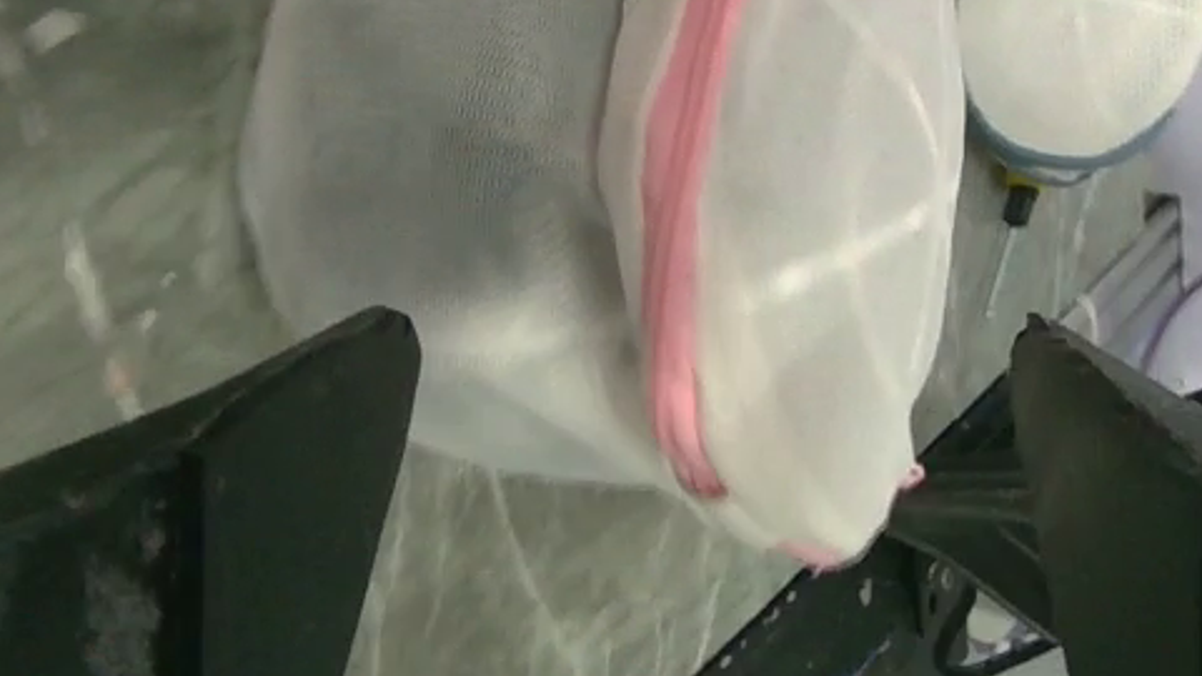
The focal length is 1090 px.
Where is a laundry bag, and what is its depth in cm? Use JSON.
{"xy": [604, 141], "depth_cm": 17.5}
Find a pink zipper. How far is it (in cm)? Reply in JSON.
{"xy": [687, 98], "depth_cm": 17.3}
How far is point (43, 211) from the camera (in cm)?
20.5
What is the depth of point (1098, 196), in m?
0.634
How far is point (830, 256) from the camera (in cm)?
19.2
